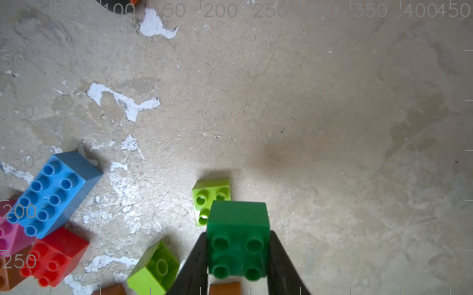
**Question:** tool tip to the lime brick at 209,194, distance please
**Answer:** 5 cm.

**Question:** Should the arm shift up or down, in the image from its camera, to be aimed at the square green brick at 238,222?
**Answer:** Up.

